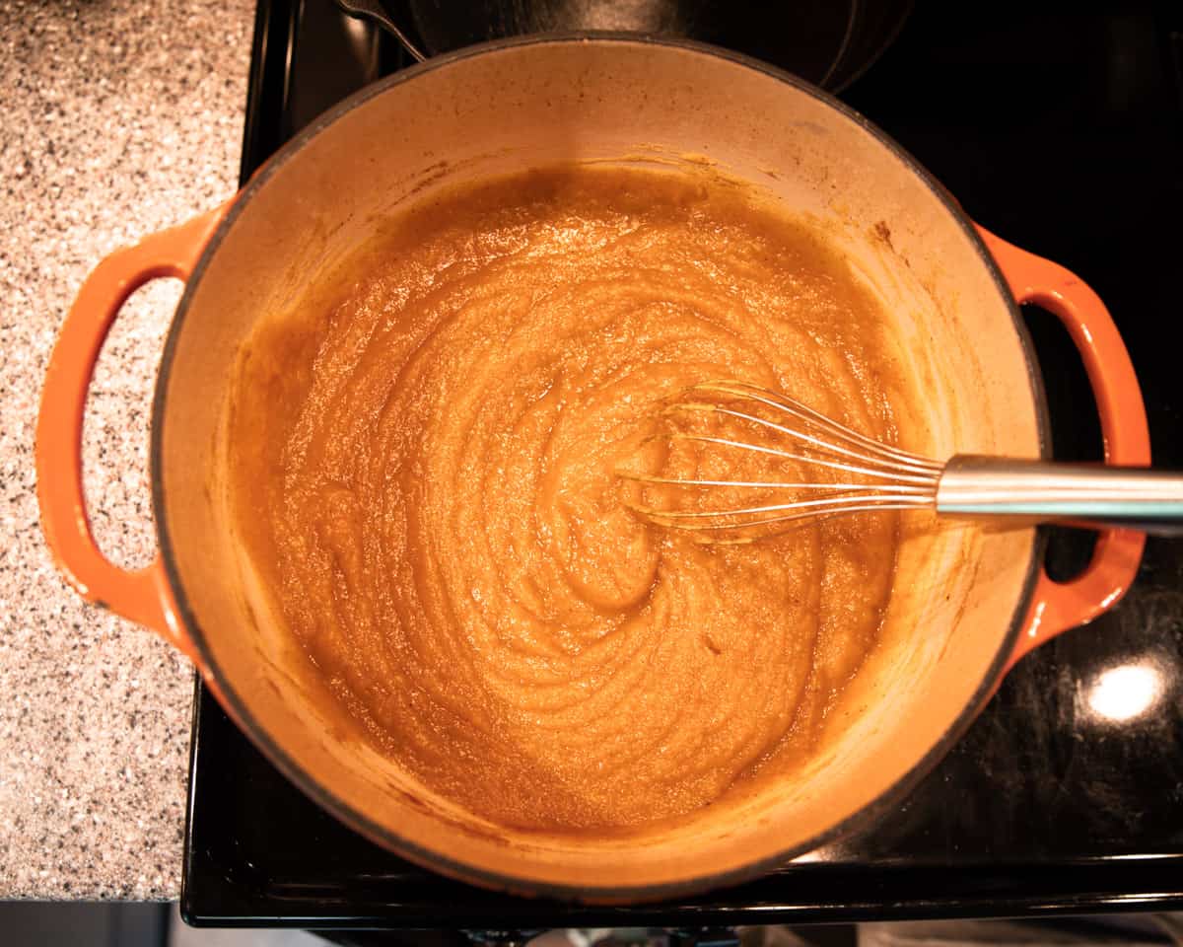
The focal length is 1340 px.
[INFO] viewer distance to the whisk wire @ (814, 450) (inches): 18.7
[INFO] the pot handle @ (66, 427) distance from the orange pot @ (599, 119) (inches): 8.0
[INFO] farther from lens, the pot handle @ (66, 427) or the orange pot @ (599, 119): orange pot
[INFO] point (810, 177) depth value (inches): 18.3
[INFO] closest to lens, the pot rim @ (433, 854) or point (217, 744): pot rim @ (433, 854)
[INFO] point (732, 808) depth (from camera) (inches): 17.4
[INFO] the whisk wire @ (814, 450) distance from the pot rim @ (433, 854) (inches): 7.7
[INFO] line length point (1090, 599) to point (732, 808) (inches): 5.2
